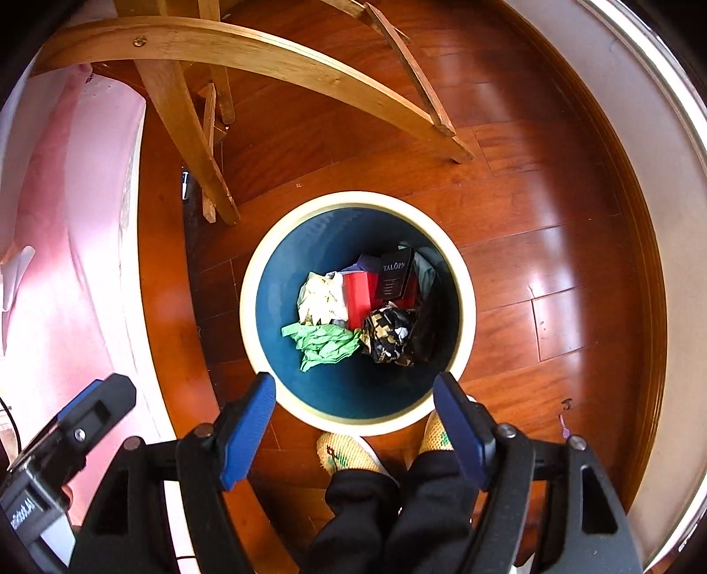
Along the viewing direction, how far away is the red box near 358,298 (cm)? Number only.
Answer:
35.5
How far is the crumpled green paper near 322,345 from me, looking through this camera (cm)? Number only.
Answer:
34.8
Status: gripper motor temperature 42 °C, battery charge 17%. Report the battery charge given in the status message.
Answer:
The battery charge is 17%.
What is the distance between the camera and the spot at 574,284 (cm)? Number only.
Answer:
38.6
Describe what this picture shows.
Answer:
A top-down view shows a round bin with a pale rim holding crumpled items and small boxes on a glossy wooden floor, with a person's feet and black gripper parts with blue pads at the bottom and pink fabric on the left.
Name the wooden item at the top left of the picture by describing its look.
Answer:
It is a light wooden frame with a curved bar and slanted legs.
Guess how far the black box near 395,274 is from the lens. (in cm) Number only.
Answer:
35.6
